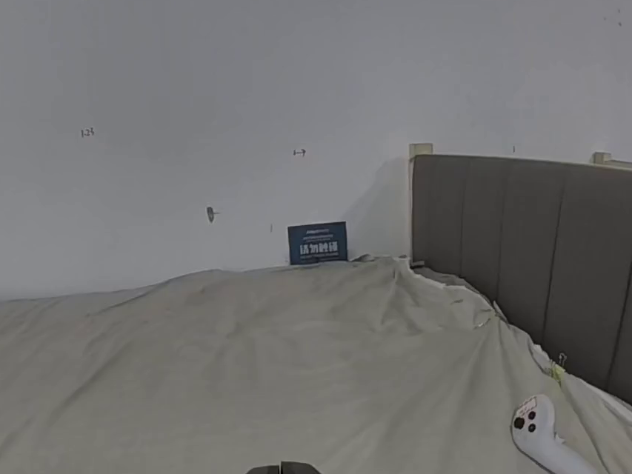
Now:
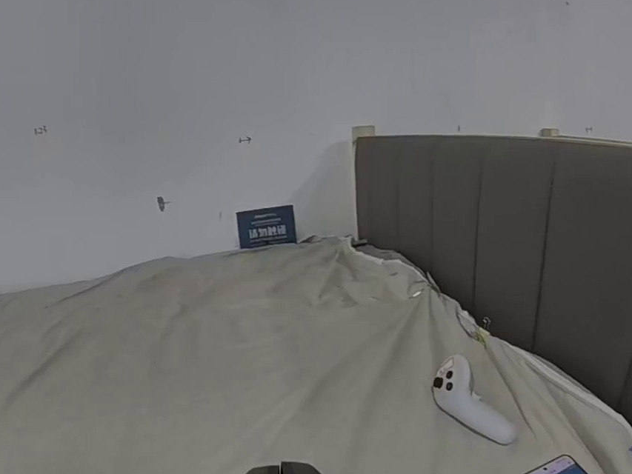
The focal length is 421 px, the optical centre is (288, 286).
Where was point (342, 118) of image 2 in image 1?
[399, 135]
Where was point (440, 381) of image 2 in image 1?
[521, 422]
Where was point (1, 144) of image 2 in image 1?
[46, 144]
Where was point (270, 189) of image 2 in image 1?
[324, 206]
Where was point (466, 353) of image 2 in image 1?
[547, 392]
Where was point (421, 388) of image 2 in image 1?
[499, 427]
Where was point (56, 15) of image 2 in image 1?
[108, 15]
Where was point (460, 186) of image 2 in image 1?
[535, 214]
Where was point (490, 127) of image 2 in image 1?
[544, 150]
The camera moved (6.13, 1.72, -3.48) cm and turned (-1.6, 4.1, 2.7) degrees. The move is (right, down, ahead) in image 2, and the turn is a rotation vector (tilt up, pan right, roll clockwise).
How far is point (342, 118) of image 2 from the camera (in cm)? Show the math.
Same point in image 1: (399, 135)
Lens distortion: too large to triangulate
Estimated depth ≈ 124.1 cm
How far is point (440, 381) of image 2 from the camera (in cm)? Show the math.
Same point in image 1: (521, 422)
Lens distortion: too large to triangulate
Estimated depth ≈ 48.2 cm
